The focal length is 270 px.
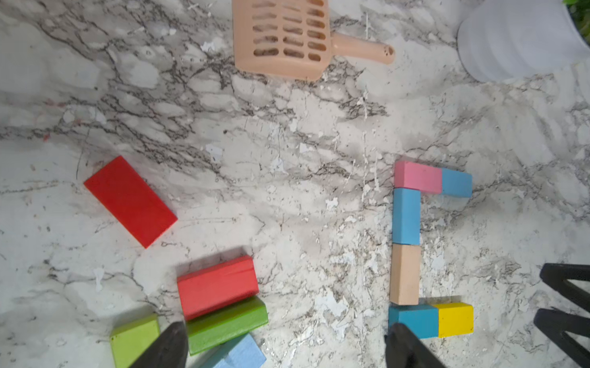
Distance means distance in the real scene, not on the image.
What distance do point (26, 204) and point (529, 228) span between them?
1.984ft

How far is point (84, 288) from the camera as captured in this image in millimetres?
188

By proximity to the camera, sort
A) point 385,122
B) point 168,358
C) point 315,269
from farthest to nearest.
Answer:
point 385,122 > point 315,269 > point 168,358

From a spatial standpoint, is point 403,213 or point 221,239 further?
point 403,213

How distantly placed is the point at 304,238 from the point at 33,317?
8.29 inches

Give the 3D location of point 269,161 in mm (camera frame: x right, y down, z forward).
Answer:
(-25, -20, 255)

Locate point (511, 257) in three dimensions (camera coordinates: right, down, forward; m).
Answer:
(0.316, 0.100, 0.404)

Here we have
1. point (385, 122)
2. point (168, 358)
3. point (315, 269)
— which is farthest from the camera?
point (385, 122)

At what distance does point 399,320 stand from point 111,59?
1.158 ft

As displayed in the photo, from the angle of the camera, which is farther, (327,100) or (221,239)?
(327,100)

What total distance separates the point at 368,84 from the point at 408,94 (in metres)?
0.062

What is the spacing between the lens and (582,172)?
0.515 m

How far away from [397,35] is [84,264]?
39.3 centimetres

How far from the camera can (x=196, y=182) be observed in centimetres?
22.6

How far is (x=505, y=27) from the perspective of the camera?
32.2 cm

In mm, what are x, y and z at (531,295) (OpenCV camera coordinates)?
(355, 157, 418)

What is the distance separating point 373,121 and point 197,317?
0.844 feet

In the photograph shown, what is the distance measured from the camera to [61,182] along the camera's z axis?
186 mm

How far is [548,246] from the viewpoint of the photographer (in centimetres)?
44.6

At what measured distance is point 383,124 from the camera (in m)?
0.319

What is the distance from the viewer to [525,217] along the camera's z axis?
42.6cm

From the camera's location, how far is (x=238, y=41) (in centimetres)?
23.9

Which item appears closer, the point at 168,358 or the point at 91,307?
the point at 168,358
